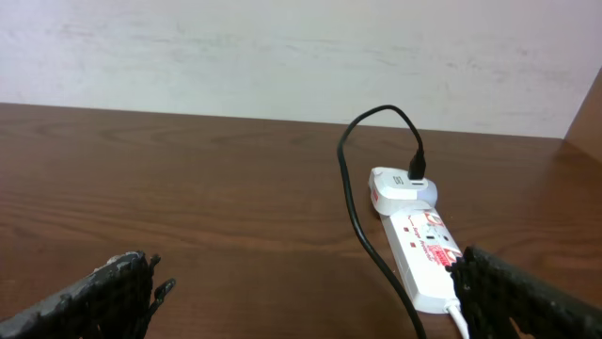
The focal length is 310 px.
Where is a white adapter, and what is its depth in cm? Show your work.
Position in the image: (425, 249)
Edge pixels: (394, 168), (448, 312)
Size in the image = sqrt((448 - 394)**2 + (312 - 168)**2) = 154 px
True size ~ 16.0 cm
Distance = focal length * true size / size in the image = 310 * 16.0 / 154 = 32.2 cm
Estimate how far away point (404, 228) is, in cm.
33.4
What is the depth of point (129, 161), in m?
0.46
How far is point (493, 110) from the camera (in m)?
0.62
